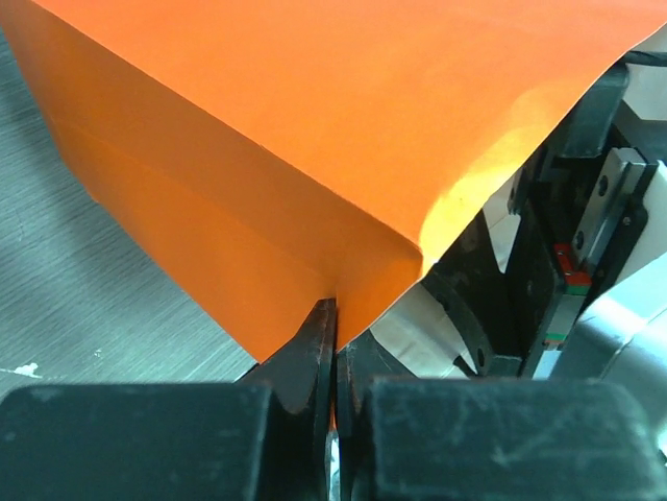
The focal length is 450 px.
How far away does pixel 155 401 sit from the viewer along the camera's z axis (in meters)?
0.03

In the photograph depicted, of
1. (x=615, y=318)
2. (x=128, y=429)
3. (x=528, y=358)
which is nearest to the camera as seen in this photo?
(x=128, y=429)

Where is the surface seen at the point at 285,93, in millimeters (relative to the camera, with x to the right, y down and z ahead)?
(-13, -42, 122)

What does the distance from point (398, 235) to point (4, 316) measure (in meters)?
0.27

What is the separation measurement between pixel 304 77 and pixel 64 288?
0.791 ft

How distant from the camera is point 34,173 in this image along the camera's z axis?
0.28 metres

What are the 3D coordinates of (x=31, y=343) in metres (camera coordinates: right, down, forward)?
(-0.185, 0.057, 0.276)

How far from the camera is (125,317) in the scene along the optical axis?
1.007ft

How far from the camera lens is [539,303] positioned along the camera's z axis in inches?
6.01

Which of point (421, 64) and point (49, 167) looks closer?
point (421, 64)

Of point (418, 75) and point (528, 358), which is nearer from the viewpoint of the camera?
point (418, 75)

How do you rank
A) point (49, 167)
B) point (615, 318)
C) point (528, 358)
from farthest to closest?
point (49, 167), point (528, 358), point (615, 318)

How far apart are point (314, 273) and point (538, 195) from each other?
0.10m

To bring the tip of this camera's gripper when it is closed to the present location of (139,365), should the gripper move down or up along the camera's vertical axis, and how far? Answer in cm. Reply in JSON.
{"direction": "down", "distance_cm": 6.1}

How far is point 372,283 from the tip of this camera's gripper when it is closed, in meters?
0.04

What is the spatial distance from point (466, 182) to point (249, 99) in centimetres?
6.3

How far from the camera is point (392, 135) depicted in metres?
0.11

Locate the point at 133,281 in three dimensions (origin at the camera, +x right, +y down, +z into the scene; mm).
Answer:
(-137, 21, 310)

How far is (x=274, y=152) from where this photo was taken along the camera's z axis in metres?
0.11

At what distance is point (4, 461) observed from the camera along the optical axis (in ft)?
0.10

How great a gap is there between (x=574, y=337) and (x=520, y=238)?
0.311 ft

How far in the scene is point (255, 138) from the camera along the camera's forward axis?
0.385 ft

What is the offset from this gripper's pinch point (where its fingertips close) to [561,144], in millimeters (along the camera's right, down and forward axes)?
(77, -55, 1)

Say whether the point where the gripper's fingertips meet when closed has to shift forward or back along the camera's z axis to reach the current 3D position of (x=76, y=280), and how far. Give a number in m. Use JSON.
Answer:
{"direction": "forward", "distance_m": 0.141}

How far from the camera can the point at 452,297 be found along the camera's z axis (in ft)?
0.63

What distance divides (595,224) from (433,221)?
0.213 ft

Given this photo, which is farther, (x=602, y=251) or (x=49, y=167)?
(x=49, y=167)
